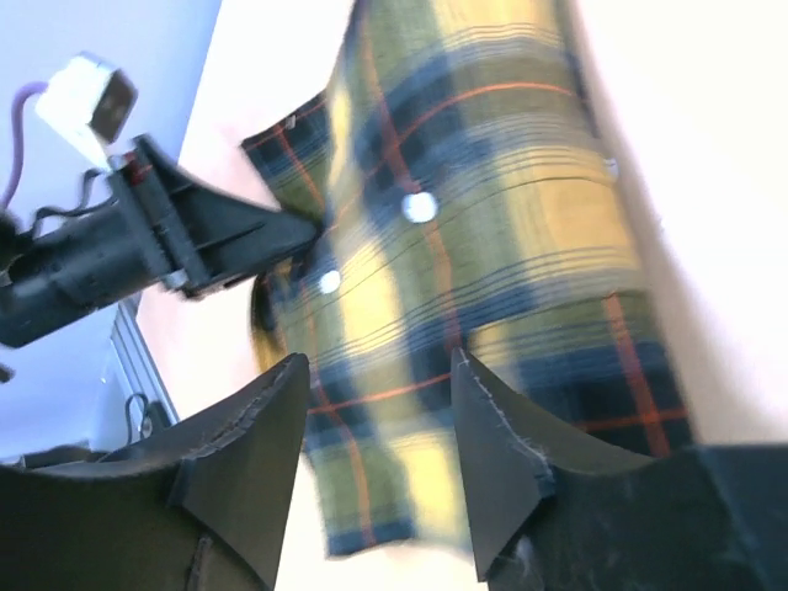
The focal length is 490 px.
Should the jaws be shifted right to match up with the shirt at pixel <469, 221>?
Yes
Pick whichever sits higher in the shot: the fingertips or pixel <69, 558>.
In the shot, the fingertips appear higher than pixel <69, 558>.
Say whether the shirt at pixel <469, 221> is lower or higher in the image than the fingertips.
In the image, the shirt at pixel <469, 221> appears higher than the fingertips.
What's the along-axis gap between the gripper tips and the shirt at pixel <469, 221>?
The forward offset of the shirt at pixel <469, 221> from the gripper's fingertips along the approach axis is 0.081 metres.
